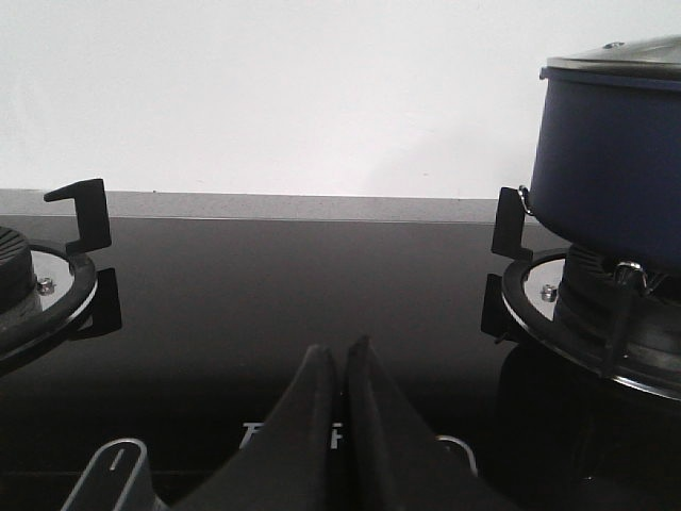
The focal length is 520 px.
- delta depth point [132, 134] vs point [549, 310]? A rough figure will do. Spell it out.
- twenty-one centimetres
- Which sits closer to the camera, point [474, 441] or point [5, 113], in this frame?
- point [474, 441]
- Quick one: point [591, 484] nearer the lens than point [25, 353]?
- yes
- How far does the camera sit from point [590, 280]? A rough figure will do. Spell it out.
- twenty-nine centimetres
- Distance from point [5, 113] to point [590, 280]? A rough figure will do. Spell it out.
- fifty-four centimetres
